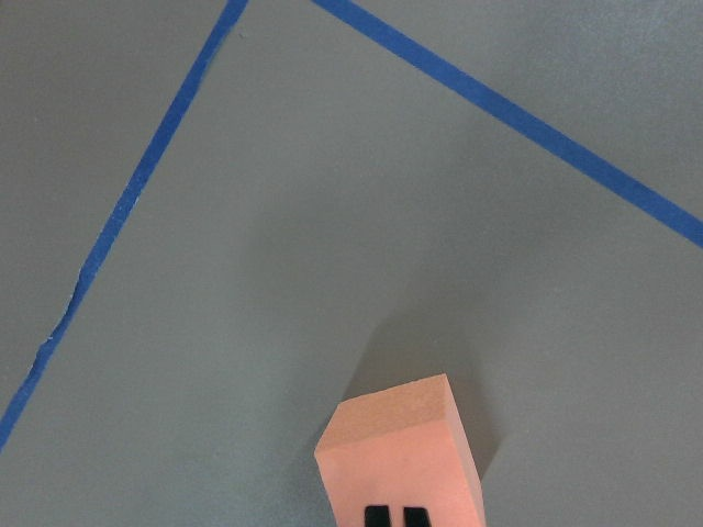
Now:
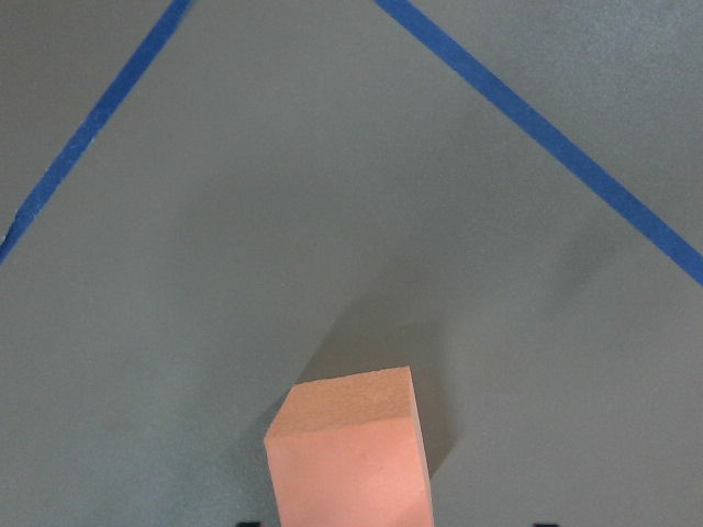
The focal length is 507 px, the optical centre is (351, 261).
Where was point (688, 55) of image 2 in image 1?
[677, 41]
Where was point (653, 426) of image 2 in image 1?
[698, 407]
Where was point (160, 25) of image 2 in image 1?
[183, 91]
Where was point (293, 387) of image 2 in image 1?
[339, 404]
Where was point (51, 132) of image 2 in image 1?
[100, 197]
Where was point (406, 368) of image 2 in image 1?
[443, 375]
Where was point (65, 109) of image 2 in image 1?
[110, 175]
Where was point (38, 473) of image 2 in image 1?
[121, 506]
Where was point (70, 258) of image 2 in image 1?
[128, 307]
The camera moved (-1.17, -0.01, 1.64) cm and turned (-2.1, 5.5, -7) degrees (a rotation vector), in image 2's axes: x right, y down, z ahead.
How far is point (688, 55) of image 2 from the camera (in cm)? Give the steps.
In image 1: (677, 41)
Lens distortion: small
Corrected for the turn = (677, 41) rotated by (2.1, -5.5, 7) degrees = (640, 69)
Disparity in x = 640 - 688 = -48 px
Pixels from centre = 640 - 351 = 289 px
Depth = (focal length · move right - pixels from centre · move ahead) / disparity = (507 · (-1.17) - 289 · 1.64) / (-48) = (-593.19 - 473.96) / (-48) = -1067.15 / (-48) = 22.2 cm
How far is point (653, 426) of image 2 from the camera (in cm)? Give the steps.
In image 1: (698, 407)
Lens distortion: small
Corrected for the turn = (698, 407) rotated by (2.1, -5.5, 7) degrees = (610, 415)
Disparity in x = 610 - 653 = -43 px
Pixels from centre = 610 - 351 = 259 px
Depth = (focal length · move right - pixels from centre · move ahead) / disparity = (507 · (-1.17) - 259 · 1.64) / (-43) = (-593.19 - 424.76) / (-43) = -1017.95 / (-43) = 23.7 cm
